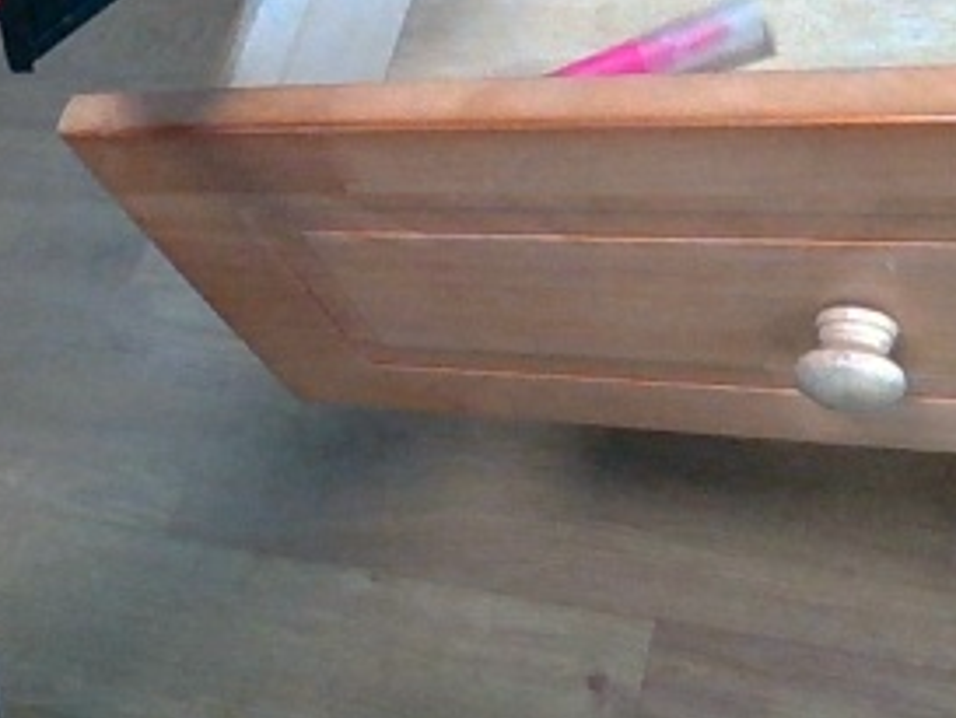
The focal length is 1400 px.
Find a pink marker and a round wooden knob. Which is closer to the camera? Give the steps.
Pink marker: at (726, 36), depth ≈ 41.7 cm
Round wooden knob: at (852, 373), depth ≈ 31.0 cm
Depths: 31.0 < 41.7
Closer to the camera: round wooden knob
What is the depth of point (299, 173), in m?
0.33
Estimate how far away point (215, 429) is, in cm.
81.0
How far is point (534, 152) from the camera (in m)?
0.30
